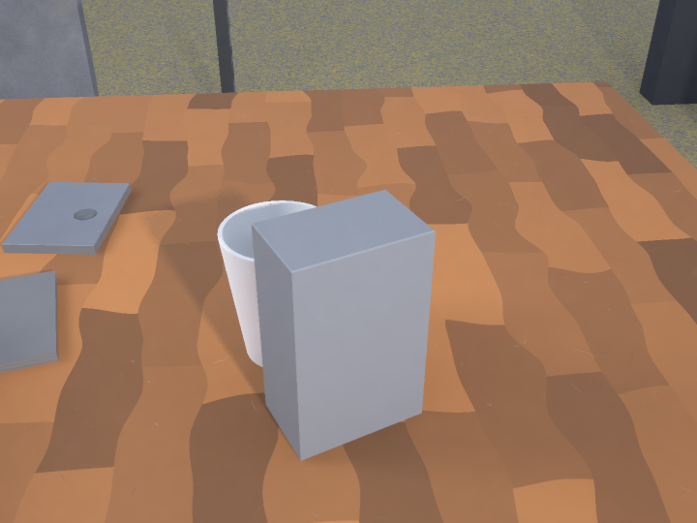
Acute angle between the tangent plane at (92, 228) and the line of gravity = 90 degrees
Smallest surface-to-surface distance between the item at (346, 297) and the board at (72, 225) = 24.5 centimeters
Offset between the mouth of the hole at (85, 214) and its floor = 0.6 centimeters
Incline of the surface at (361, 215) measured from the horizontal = 0 degrees
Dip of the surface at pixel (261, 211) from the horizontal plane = 83 degrees
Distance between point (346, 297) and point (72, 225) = 36.7 centimeters
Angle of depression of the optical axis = 34 degrees
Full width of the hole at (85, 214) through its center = 2.1 centimeters
